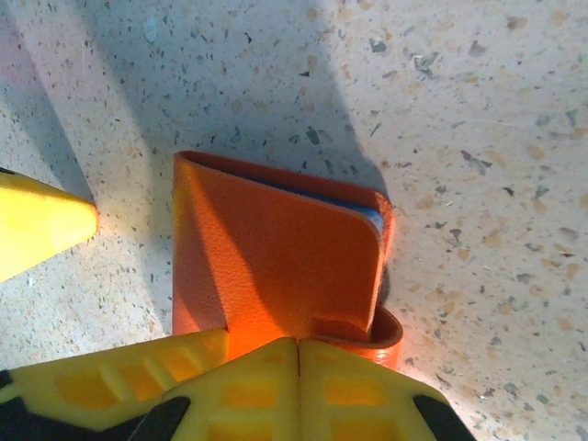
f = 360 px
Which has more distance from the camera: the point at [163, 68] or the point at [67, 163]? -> The point at [67, 163].
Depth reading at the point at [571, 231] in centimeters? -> Around 7.1 cm.
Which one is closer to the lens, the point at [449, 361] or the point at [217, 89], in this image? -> The point at [449, 361].
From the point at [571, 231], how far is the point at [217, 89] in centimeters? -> Around 9.9 cm.
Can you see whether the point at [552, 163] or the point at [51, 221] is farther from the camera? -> The point at [51, 221].
